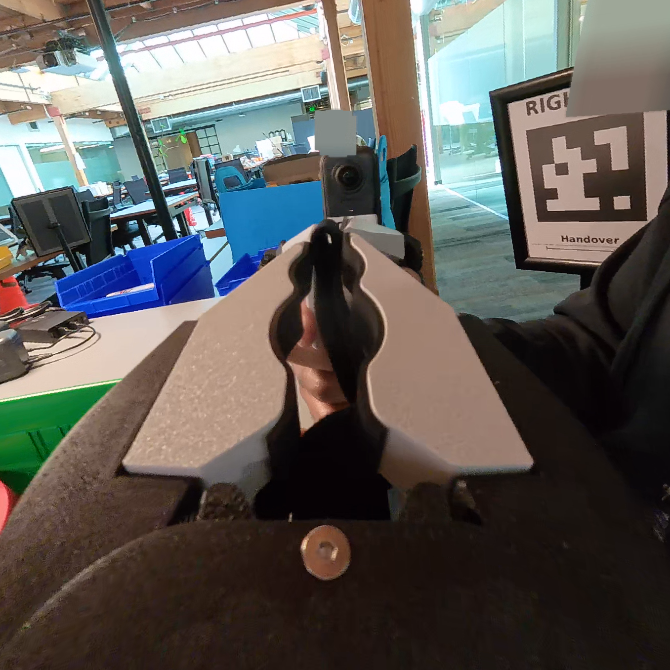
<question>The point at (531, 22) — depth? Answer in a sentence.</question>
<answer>Measured from the camera, the point at (531, 22) is 277.7 cm away.</answer>
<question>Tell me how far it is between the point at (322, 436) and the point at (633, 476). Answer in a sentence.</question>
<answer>The distance of the point at (322, 436) from the point at (633, 476) is about 19.4 cm.</answer>
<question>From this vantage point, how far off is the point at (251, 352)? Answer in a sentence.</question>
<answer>The scene depth at the point at (251, 352) is 8.6 cm.</answer>
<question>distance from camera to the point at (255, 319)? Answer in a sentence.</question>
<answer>The scene depth at the point at (255, 319) is 9.4 cm.</answer>
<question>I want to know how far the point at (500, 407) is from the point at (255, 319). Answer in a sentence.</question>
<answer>Measured in 3D, the distance from the point at (500, 407) to the point at (255, 319) is 5.5 cm.</answer>
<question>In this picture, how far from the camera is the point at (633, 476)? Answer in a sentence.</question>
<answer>The point at (633, 476) appears at a camera distance of 26.5 cm.</answer>
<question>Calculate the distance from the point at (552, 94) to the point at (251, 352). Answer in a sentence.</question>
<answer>A straight line from the point at (552, 94) to the point at (251, 352) would be 64.9 cm long.</answer>
